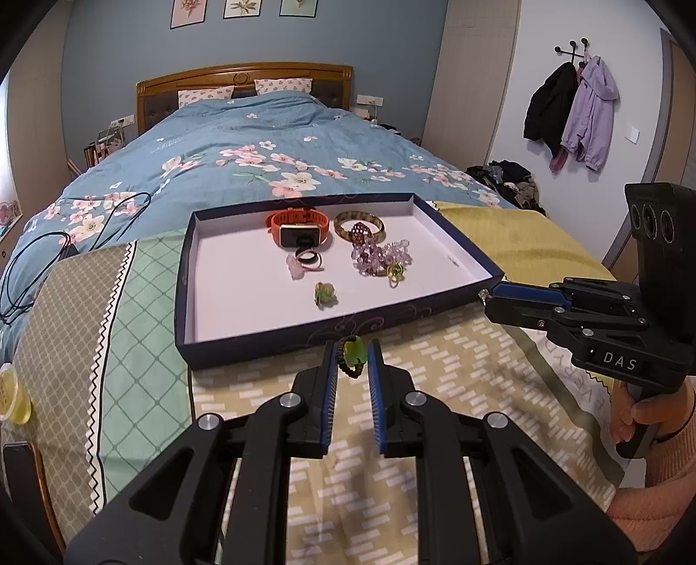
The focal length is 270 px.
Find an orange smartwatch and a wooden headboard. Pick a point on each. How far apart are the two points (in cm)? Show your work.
Orange smartwatch: at (293, 226), depth ≈ 26.7 cm
Wooden headboard: at (158, 94), depth ≈ 128.4 cm
Gap in the image plane ≈ 200.3 cm
Depth gap = 128.4 − 26.7 = 101.7 cm
Total distance = √(gap in the image plane² + depth gap²) = √(200.3² + 101.7²) = 224.6 cm
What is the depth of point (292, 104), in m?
1.509
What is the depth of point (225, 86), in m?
1.475
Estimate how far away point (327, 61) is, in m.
1.692
